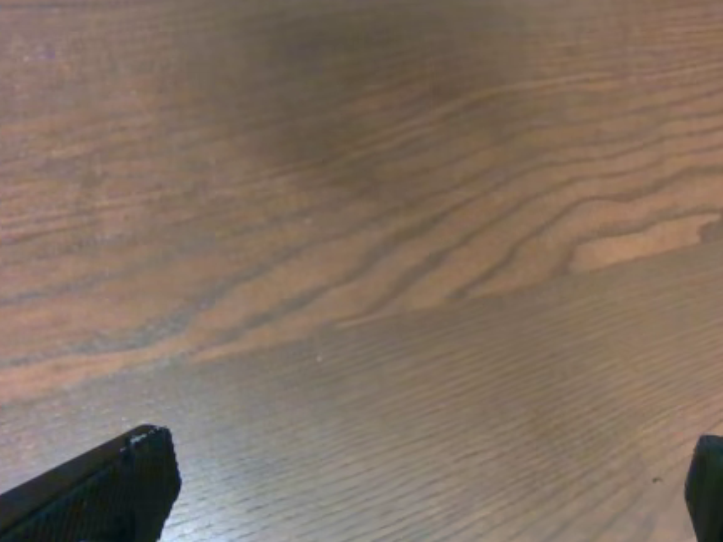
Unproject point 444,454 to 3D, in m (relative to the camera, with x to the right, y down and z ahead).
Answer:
(0.048, 0.104, 0.302)

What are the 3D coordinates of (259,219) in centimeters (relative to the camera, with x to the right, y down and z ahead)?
(-5.4, -2.8, 30.2)

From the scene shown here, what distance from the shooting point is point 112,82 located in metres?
0.299

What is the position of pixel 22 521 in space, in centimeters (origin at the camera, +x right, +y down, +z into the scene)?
(-3.9, 2.9, 6.7)

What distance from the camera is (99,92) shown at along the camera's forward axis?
0.297m

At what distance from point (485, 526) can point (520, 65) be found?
0.919ft

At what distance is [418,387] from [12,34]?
27.8 centimetres

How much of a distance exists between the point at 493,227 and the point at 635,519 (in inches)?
7.88

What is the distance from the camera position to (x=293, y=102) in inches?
12.27

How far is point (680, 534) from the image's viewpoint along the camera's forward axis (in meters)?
0.316

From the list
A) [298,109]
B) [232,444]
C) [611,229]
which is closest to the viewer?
[232,444]

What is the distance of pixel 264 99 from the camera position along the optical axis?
1.015 ft

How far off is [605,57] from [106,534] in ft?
1.231

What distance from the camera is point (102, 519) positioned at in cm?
8.1

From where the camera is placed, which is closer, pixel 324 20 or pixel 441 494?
pixel 441 494

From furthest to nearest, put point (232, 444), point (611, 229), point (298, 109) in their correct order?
point (611, 229) → point (298, 109) → point (232, 444)

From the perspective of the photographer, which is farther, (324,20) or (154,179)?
(324,20)

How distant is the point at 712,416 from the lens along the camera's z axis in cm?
32.7

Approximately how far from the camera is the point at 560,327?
1.048 ft

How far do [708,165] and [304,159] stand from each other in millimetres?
273

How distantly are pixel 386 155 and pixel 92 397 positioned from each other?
0.198m

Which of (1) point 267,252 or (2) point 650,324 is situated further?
(2) point 650,324

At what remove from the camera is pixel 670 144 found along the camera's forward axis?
1.131 feet
